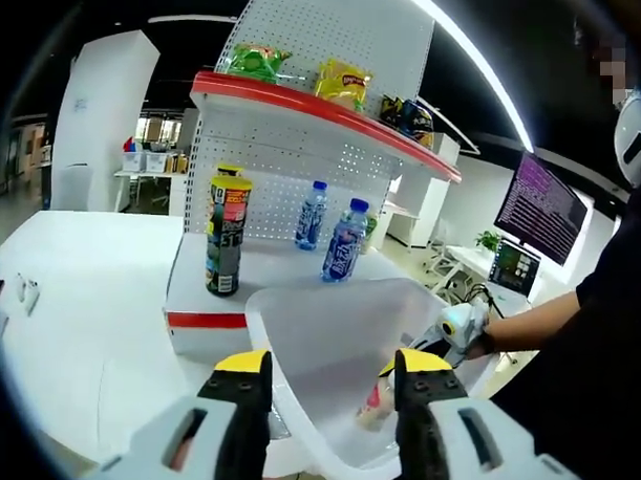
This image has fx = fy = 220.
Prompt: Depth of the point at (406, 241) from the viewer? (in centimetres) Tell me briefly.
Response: Close to 434.3cm.

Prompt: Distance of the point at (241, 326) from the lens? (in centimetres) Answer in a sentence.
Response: It's roughly 34.9cm from the lens.

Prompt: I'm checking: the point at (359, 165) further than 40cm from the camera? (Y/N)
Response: Y

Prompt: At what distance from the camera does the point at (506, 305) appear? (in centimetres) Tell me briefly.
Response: Somewhere near 65.3cm.

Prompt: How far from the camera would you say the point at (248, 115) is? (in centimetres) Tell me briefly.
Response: Somewhere near 52.4cm.

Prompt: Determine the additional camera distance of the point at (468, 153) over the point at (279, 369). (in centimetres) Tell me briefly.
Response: by 401.4cm

